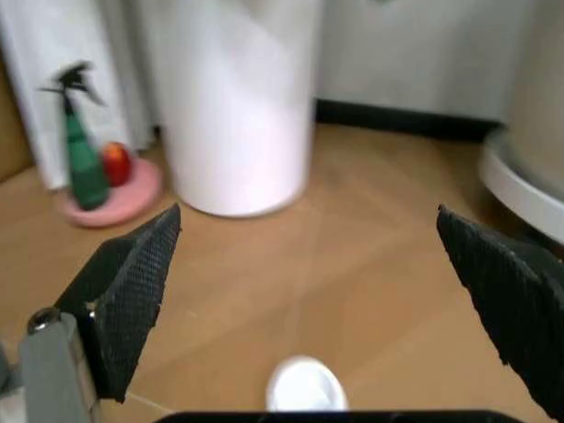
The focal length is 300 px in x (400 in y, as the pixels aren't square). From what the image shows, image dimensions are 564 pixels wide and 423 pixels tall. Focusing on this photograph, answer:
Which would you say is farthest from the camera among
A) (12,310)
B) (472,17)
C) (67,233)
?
(472,17)

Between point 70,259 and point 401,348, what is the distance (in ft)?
2.009

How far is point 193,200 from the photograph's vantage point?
66.7 cm

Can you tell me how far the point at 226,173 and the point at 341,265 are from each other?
0.273 meters

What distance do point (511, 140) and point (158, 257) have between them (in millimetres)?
712

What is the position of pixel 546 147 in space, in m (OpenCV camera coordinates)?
(0.460, -0.083, 0.518)

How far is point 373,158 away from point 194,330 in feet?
2.074

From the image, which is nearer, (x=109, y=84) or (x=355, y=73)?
(x=109, y=84)

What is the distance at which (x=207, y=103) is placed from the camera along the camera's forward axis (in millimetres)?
561

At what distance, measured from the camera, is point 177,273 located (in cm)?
54.5

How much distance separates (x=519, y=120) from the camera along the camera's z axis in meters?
0.561

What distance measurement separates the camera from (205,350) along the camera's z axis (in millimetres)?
440

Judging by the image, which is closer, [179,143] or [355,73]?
[179,143]

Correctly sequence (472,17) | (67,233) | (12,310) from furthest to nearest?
(472,17) → (67,233) → (12,310)

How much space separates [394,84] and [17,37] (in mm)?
997

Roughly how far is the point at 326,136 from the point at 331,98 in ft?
0.473

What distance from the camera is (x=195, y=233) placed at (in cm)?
62.3

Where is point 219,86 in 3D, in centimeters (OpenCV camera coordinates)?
(-11.6, -17.4, 54.4)

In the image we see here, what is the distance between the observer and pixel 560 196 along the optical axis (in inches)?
20.41

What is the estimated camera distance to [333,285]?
1.757 ft

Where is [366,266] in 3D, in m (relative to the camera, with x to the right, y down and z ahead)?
(0.160, 0.079, 0.569)

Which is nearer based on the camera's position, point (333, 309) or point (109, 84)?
point (333, 309)

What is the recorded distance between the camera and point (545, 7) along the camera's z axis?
50.6cm
